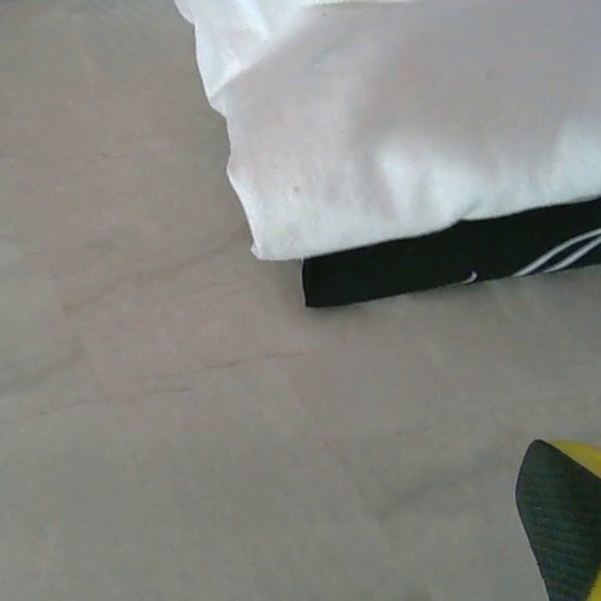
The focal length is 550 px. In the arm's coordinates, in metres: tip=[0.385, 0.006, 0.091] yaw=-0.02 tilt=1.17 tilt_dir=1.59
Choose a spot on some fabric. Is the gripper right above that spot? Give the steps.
Fabric: at (409, 84)
Going straight down, the gripper lands at: (274, 576)
Gap right in the picture ≈ 0.054 m
Gap up in the picture ≈ 0.124 m
Picture right, in the arm's axes = (cos(yaw), sin(yaw)) = (cos(-0.02), sin(-0.02)) = (1.000, -0.020)
Picture up, in the arm's axes = (-sin(yaw), cos(yaw)) = (0.020, 1.000)
Move = gap right × picture right + gap up × picture up = 0.054 × (1.000, -0.020) + 0.124 × (0.020, 1.000) = (0.056, 0.123) m
Goal = tip + move = (0.385, 0.006) + (0.056, 0.123) = (0.441, 0.129) m
Distance to move = √(0.056² + 0.123²) = 0.135 m
Lined up (within 0.02 m)? 0.135 ≥ 0.02, so no
